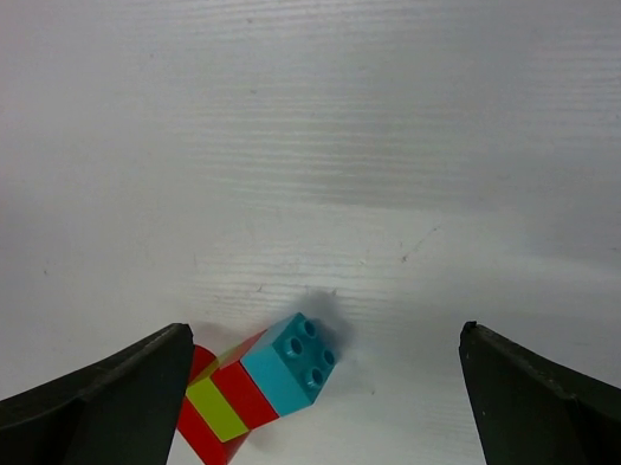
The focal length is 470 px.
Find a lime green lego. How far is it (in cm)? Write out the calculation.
Pixel: (202, 392)
Edge pixels: (195, 383), (235, 437)
Apparent size = √((235 − 195)² + (437 − 383)²) = 67 px
Physical size ≈ 3.2 cm
Distance = focal length × physical size ÷ apparent size = 470 × 3.2 ÷ 67 = 22.4 cm
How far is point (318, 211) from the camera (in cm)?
19.5
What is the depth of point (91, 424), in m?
0.088
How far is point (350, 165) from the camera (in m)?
0.184
